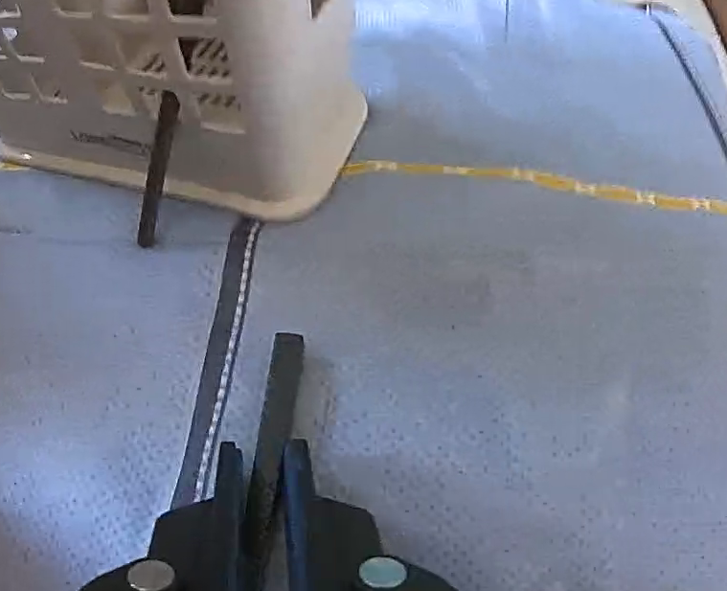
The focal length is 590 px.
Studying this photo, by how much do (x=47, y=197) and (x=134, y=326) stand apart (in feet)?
0.216

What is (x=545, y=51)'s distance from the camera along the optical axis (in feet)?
0.695

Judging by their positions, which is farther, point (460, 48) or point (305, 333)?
point (460, 48)

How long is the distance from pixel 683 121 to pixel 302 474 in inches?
7.44

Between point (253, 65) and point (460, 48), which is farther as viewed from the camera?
point (460, 48)

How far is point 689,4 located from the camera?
1.113 meters

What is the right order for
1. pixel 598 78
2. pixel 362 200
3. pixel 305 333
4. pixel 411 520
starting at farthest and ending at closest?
pixel 598 78 > pixel 362 200 > pixel 305 333 > pixel 411 520

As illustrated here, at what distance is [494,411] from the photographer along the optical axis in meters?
0.139

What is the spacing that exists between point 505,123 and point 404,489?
0.125m

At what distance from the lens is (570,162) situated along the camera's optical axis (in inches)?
7.17

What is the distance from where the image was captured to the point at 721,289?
0.158 metres

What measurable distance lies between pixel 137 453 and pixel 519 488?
3.63 inches

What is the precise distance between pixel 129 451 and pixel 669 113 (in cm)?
21.6

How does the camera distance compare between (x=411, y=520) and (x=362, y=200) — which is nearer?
(x=411, y=520)

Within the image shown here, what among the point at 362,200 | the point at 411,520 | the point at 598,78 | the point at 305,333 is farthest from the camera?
the point at 598,78

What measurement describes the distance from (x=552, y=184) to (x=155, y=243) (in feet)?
0.403

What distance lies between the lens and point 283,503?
12.3 cm

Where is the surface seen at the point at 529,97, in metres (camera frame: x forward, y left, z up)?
(0.198, -0.061, 0.070)

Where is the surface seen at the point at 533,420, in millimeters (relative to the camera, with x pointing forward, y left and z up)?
(138, -42, -30)

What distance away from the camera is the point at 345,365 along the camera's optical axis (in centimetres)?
14.6

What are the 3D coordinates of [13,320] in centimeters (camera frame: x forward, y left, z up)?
(15.2, 10.2, -0.7)

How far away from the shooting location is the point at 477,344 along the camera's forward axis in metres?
0.149

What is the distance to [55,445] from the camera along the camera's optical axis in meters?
0.133
